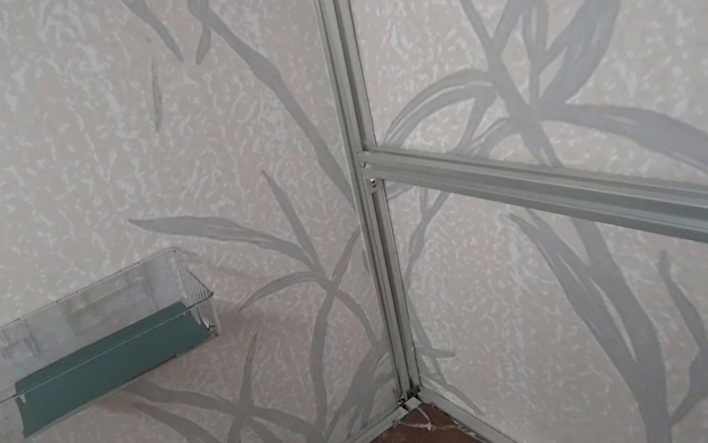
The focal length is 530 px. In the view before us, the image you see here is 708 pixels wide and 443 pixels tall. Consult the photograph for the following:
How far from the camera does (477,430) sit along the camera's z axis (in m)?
0.811

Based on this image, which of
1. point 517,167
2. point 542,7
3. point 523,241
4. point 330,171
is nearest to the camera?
point 542,7

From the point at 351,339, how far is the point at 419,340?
0.114 metres

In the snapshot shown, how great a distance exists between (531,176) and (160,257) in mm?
431

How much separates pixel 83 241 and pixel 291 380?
0.381 m

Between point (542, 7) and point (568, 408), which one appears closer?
point (542, 7)

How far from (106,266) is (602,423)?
0.623m

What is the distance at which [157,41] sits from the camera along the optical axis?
0.613m

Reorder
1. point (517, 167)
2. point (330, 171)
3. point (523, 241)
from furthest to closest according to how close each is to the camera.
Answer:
point (330, 171), point (523, 241), point (517, 167)

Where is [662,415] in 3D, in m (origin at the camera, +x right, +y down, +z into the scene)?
(0.319, 0.195, 0.599)

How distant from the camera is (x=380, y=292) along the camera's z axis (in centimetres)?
87.4

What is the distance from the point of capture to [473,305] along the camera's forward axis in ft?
2.502

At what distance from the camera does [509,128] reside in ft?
2.010

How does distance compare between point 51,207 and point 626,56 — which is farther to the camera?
point 51,207

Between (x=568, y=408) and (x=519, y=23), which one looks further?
(x=568, y=408)

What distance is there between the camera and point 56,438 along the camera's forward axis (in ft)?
1.969

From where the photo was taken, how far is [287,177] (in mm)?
744

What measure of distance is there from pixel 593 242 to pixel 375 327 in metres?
0.396

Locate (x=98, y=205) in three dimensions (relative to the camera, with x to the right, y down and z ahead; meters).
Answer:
(-0.304, -0.018, 0.596)

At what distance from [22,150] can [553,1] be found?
0.536 metres

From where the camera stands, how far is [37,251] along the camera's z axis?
0.561 m

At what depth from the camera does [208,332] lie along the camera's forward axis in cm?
58.0

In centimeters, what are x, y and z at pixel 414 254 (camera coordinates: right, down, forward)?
(8.4, 5.1, 81.9)
